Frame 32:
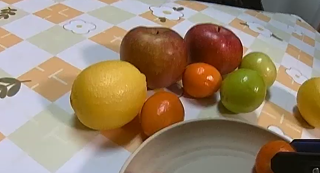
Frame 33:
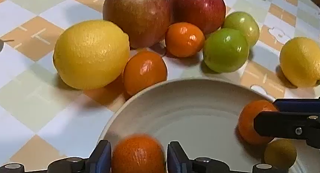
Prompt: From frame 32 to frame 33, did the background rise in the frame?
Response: Yes.

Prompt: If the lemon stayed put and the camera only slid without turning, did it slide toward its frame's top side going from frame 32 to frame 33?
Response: No.

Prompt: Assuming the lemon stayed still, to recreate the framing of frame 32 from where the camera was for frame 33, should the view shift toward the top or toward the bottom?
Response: Toward the top.

